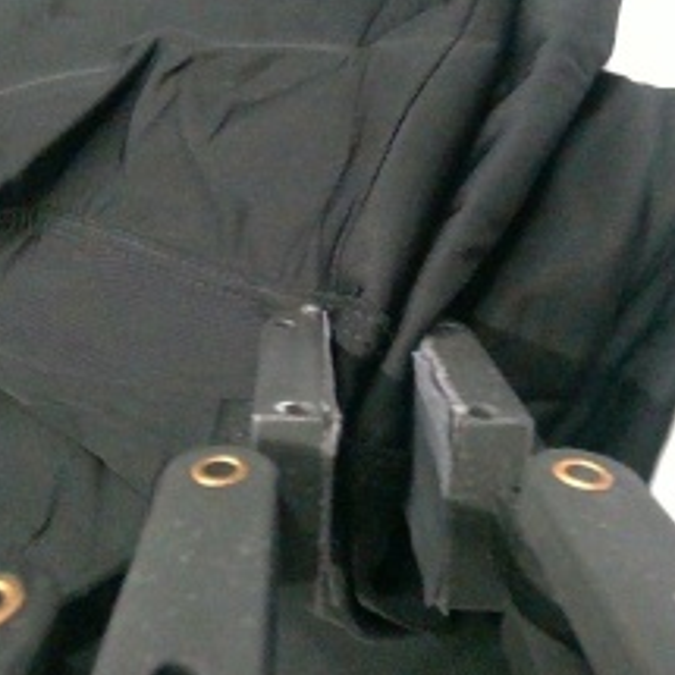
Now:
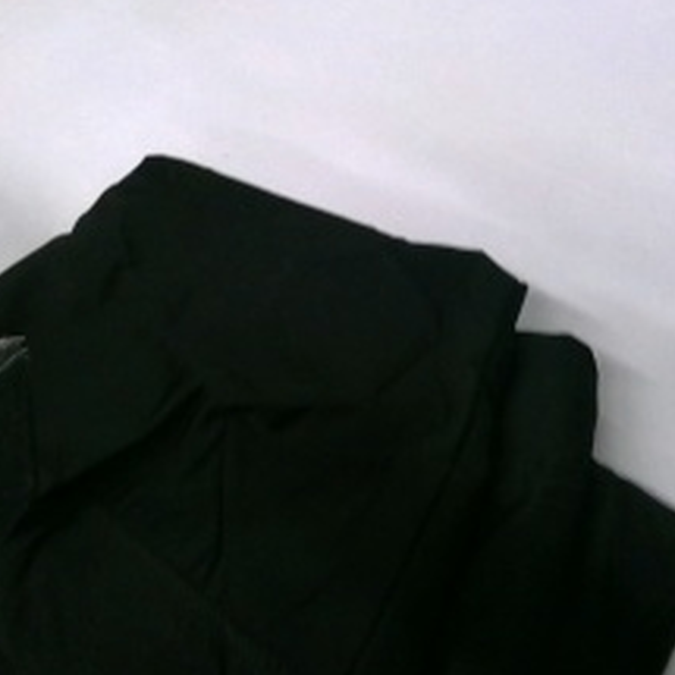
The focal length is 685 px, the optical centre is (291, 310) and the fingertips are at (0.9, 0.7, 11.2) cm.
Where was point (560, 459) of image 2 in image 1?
[581, 36]
